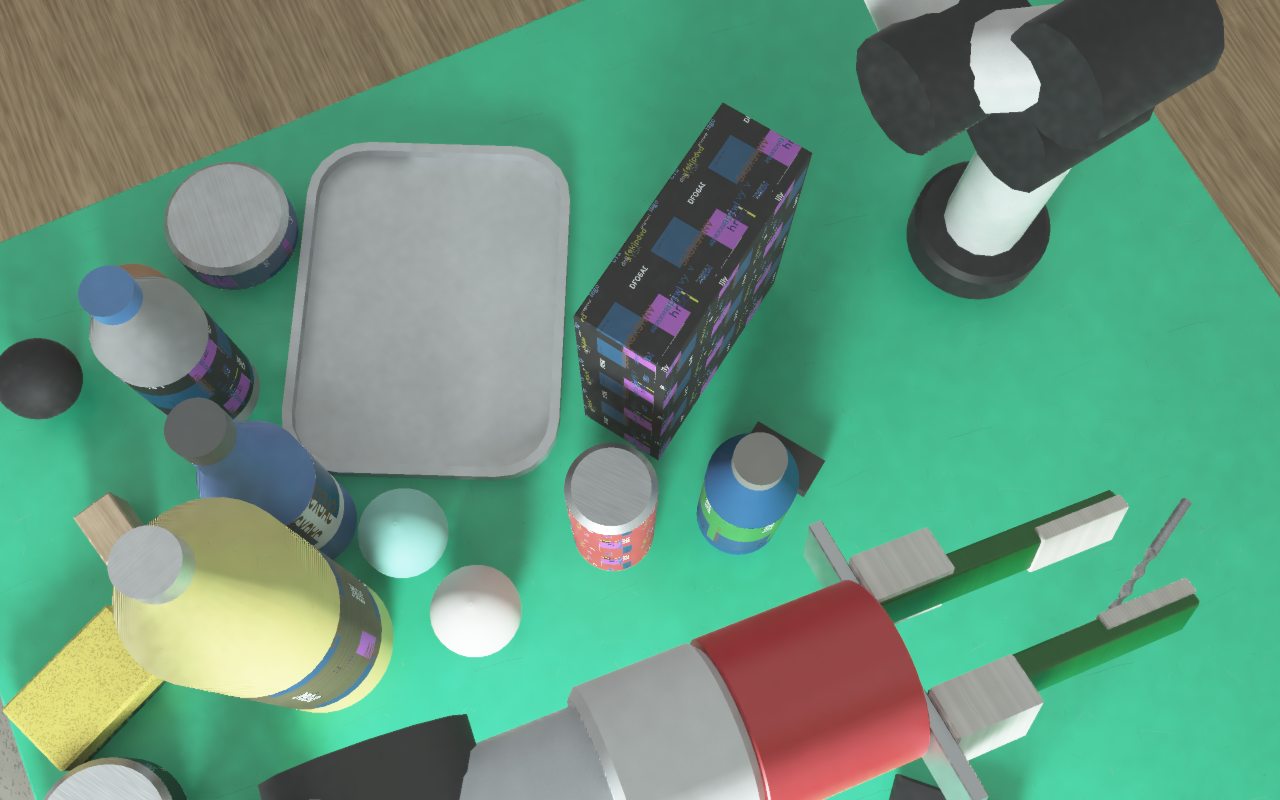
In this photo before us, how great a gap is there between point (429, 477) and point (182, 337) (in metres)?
0.187

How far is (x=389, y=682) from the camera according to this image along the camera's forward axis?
0.793m

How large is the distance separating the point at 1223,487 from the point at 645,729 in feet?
1.931

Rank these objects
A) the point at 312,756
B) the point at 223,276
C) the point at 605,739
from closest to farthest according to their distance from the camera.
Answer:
the point at 605,739 → the point at 312,756 → the point at 223,276

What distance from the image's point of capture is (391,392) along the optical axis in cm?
84.5

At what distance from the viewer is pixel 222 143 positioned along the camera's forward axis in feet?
5.684

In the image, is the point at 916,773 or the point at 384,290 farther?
the point at 384,290

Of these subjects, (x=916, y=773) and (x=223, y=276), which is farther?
(x=223, y=276)

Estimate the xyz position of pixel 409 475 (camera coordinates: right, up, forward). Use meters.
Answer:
(-0.152, -0.050, 0.823)

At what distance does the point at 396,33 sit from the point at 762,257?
1.206m

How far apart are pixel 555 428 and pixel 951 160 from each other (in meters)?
0.349

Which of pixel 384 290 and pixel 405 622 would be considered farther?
pixel 384 290

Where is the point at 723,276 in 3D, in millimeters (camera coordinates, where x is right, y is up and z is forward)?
(45, 66, 669)

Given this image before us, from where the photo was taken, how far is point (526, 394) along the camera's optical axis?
2.775 ft

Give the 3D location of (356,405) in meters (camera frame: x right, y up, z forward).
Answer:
(-0.192, -0.004, 0.842)

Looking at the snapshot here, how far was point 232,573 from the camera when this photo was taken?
21.26 inches

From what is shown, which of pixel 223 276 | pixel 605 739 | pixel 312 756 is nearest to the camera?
pixel 605 739

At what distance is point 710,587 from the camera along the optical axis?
0.812m

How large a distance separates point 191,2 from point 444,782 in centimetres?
167.7

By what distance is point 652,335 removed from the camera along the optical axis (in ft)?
2.163

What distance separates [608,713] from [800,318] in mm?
507

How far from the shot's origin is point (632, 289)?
667 millimetres

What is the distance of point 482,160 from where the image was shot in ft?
2.941
